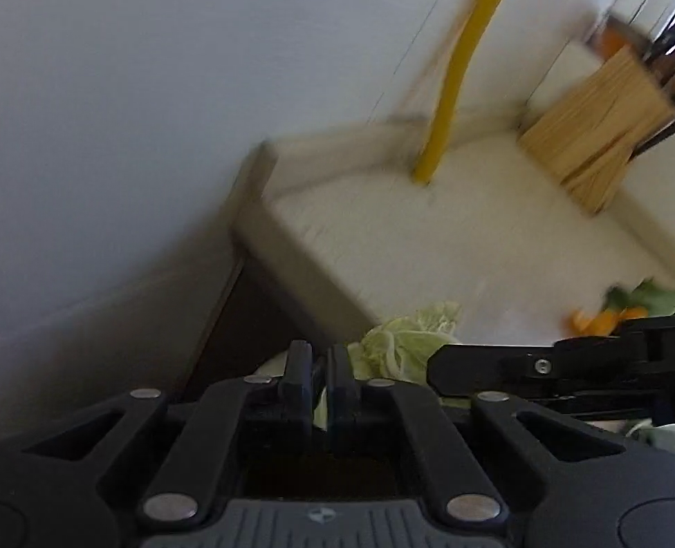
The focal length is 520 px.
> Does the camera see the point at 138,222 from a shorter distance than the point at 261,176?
Yes.
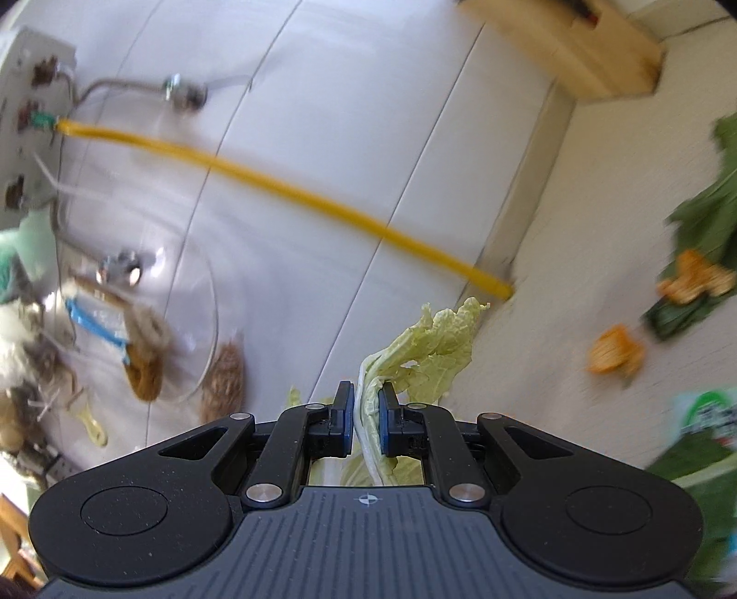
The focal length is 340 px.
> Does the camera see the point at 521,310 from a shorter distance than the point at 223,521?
No.
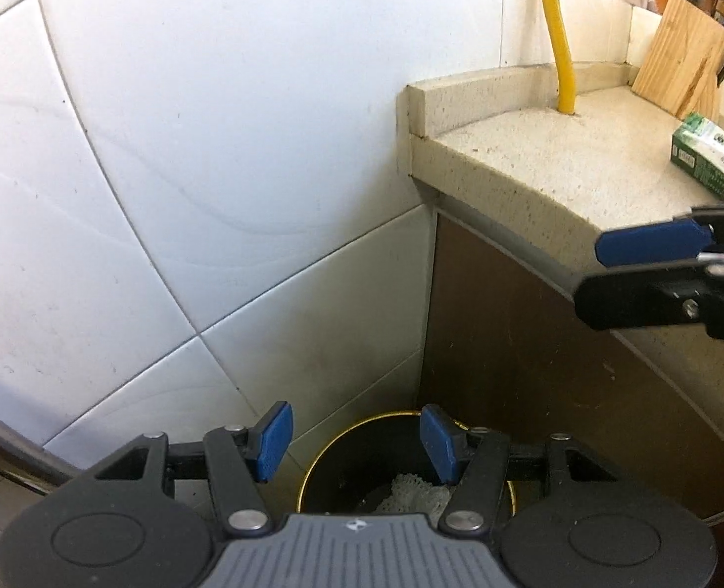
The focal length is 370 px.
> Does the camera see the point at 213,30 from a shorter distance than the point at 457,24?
Yes.
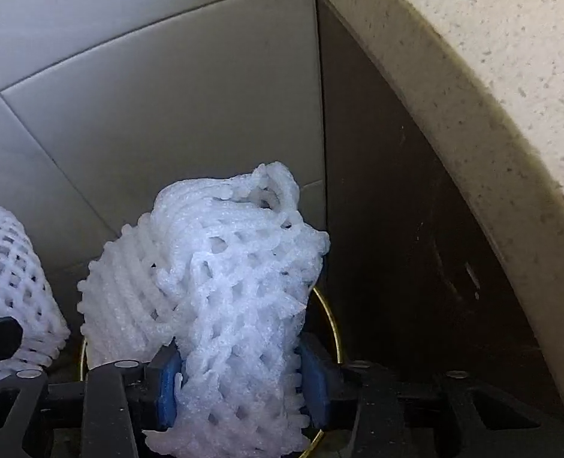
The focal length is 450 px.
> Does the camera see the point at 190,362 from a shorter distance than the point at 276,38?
Yes.
